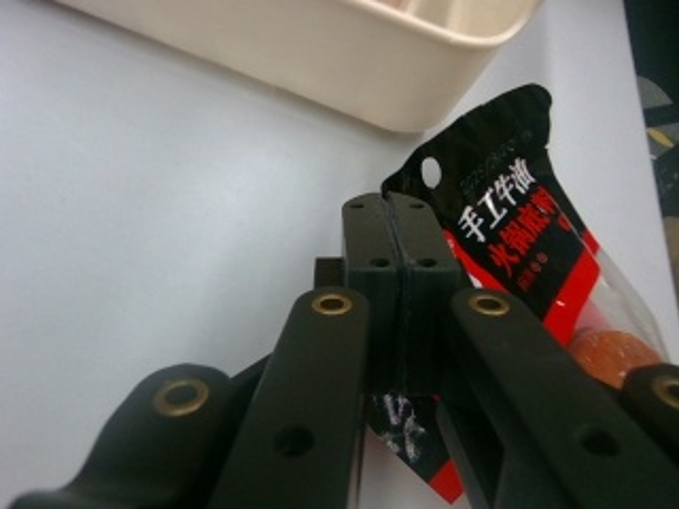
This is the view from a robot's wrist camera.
The red sachet at (x=523, y=240) lies at a distance from the point at (x=58, y=393) of about fourteen centimetres.
The point at (x=58, y=393) has a depth from the camera of eleven centimetres.
The red sachet at (x=523, y=240) is at a depth of fourteen centimetres.
Comparing how far the point at (x=427, y=342) and the point at (x=109, y=174) are from the camera, the farther is the point at (x=109, y=174).
Taking depth into account, the point at (x=531, y=215) and the point at (x=266, y=293) are nine centimetres apart.
The camera is separated from the point at (x=531, y=215) by fifteen centimetres.
In camera coordinates, the point at (x=102, y=244) has a depth of thirteen centimetres.
